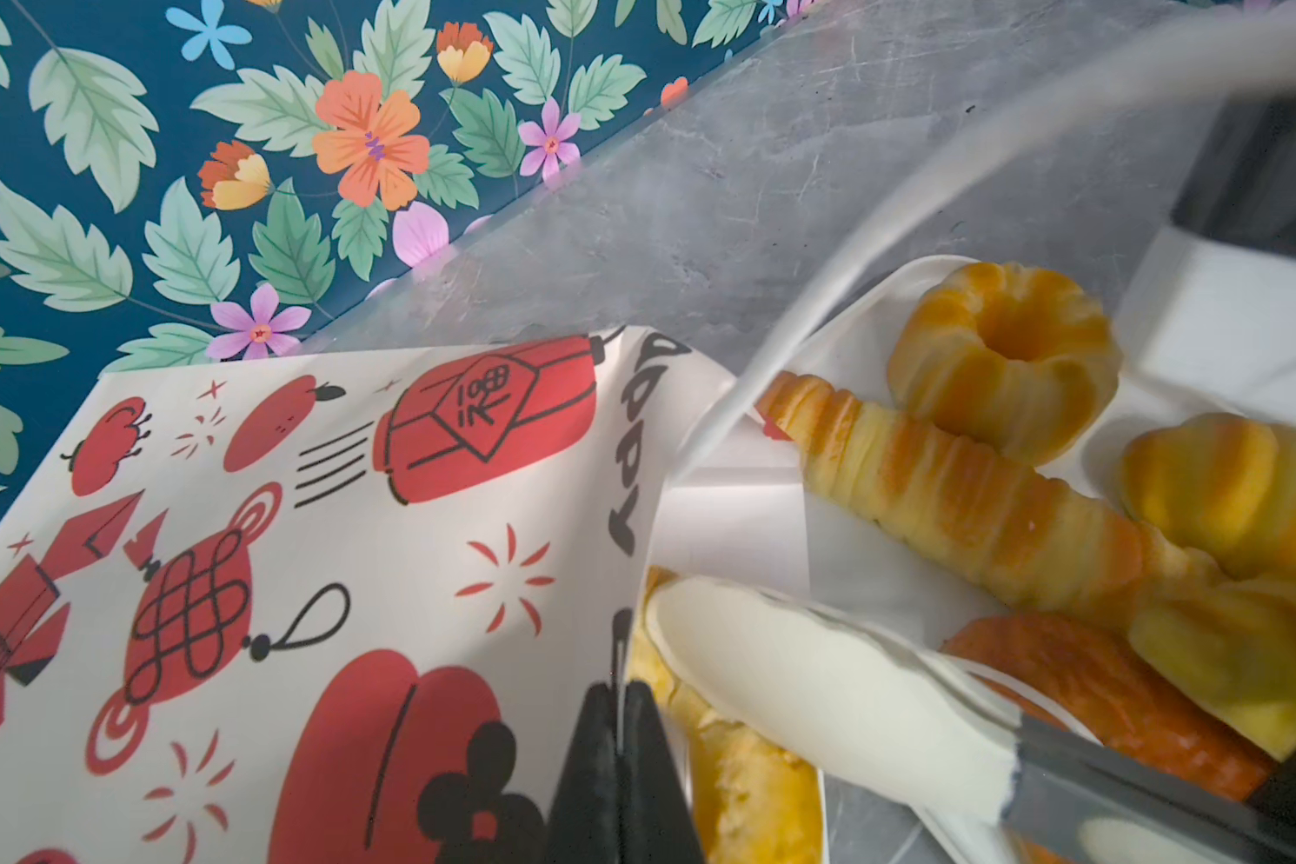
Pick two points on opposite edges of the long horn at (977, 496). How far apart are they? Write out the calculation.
Real span ~ 4.9 cm
Edge pixels: (942, 566), (999, 455)
Span in pixels = sqrt((999 - 942)**2 + (566 - 455)**2) = 125 px
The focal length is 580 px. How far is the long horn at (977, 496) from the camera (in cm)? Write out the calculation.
Depth = focal length * real span / span in pixels = 580 * 4.9 / 125 = 22.7 cm
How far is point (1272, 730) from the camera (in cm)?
15.3
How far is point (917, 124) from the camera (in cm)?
42.0
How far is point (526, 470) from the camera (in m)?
0.15
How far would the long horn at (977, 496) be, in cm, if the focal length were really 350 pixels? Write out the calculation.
Depth = focal length * real span / span in pixels = 350 * 4.9 / 125 = 13.7 cm
